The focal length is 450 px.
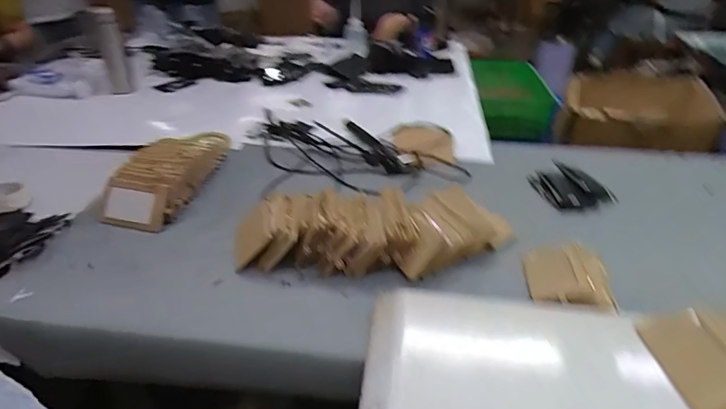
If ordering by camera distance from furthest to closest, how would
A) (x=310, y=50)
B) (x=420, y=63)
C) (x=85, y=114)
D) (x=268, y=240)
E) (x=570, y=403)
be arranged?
(x=310, y=50), (x=420, y=63), (x=85, y=114), (x=268, y=240), (x=570, y=403)

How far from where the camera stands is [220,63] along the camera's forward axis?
118.7cm

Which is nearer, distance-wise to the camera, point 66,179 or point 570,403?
point 570,403

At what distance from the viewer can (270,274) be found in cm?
62.2

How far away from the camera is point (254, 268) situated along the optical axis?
623 millimetres

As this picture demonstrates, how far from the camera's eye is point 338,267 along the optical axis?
609 mm

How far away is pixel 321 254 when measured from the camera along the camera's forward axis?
24.29 inches

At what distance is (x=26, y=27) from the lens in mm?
1314

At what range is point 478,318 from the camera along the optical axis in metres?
0.494

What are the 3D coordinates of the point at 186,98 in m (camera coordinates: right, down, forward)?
(-0.457, -0.275, 1.167)

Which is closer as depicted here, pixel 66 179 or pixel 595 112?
pixel 66 179

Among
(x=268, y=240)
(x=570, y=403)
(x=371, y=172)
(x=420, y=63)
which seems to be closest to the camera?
(x=570, y=403)

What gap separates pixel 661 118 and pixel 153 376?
1446 millimetres

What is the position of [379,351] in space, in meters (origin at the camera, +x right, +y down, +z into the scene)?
(0.018, 0.161, 0.495)

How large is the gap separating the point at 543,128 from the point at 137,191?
1646 millimetres

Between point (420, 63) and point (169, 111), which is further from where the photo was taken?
point (420, 63)

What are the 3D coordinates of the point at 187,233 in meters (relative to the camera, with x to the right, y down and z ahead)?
(-0.270, 0.045, 0.691)

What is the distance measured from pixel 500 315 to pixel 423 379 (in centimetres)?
11.3

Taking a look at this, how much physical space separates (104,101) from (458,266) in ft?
3.058

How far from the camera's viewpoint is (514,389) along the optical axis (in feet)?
1.391

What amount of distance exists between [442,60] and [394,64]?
0.582 feet

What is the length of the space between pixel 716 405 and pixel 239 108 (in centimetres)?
114.2

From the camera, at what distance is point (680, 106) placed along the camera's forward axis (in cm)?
149.7
